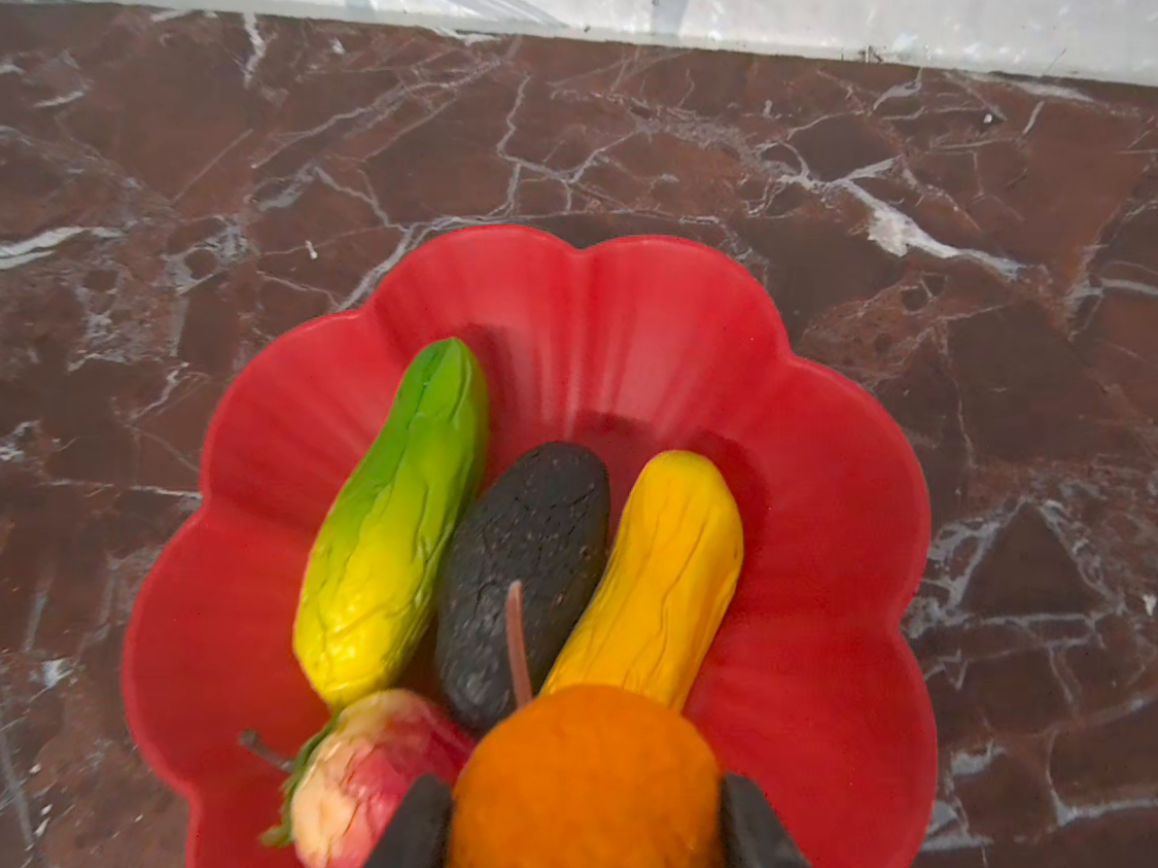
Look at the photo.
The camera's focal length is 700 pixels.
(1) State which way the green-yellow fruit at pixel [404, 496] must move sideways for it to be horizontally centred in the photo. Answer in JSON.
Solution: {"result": "right"}
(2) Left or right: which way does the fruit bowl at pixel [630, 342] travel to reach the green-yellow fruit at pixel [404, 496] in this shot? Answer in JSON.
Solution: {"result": "left"}
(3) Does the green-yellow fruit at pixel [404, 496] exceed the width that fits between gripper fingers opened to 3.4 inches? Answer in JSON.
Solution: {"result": false}
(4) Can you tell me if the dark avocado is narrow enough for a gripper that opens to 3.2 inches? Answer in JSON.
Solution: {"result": true}
